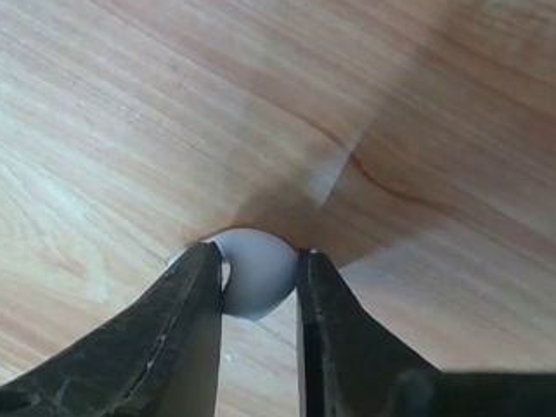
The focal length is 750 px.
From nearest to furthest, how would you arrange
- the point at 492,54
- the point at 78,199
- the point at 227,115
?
the point at 492,54 → the point at 227,115 → the point at 78,199

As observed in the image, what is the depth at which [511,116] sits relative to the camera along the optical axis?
0.374 ft

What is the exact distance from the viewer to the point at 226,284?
0.158 meters

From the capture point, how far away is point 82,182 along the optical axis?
0.163 metres

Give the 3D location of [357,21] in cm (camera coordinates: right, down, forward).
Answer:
(1.2, -2.9, 11.2)

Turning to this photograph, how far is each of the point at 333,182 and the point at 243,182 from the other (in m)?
0.019

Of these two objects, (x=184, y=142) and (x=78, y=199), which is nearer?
(x=184, y=142)

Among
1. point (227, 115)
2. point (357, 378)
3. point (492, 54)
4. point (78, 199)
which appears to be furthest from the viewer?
point (78, 199)

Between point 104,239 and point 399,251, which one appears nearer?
point 399,251

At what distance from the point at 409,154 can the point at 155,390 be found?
0.216 ft

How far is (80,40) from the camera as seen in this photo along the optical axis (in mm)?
136

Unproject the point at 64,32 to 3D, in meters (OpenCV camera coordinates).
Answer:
(-0.039, -0.032, 0.135)

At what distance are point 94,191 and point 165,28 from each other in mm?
51

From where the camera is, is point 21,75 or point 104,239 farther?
point 104,239

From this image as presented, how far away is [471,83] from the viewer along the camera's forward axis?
113 mm

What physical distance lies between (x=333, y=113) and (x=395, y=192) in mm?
19

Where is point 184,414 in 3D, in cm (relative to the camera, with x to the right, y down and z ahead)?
(-1.2, 2.5, 9.3)

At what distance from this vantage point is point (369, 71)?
0.118 metres

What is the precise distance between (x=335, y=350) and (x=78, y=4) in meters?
0.078

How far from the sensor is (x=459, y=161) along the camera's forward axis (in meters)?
0.123

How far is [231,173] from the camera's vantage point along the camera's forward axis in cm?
14.4

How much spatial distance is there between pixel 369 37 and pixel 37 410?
0.237ft

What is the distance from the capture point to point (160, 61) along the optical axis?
13.2cm
